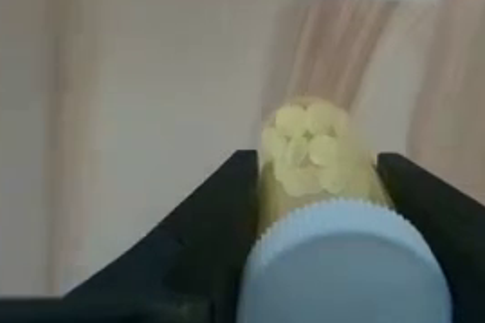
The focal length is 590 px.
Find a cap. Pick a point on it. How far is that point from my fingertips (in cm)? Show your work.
Where the fingertips would meet: at (320, 177), depth: about 11.0 cm
Cap: at (343, 304), depth: about 6.7 cm
Forward = object depth - fingertip depth = 6.7 - 11.0 = -4.3 cm
Right of the fingertips: about -0.1 cm
Down from the fingertips: about 0.7 cm
Straight-line distance = sqrt(forward^2 + right^2 + down^2) = sqrt((-4.3)^2 + (-0.1)^2 + 0.7^2) = 4.4 cm
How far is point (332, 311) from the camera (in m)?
0.067
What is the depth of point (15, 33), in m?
0.153
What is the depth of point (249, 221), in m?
0.080
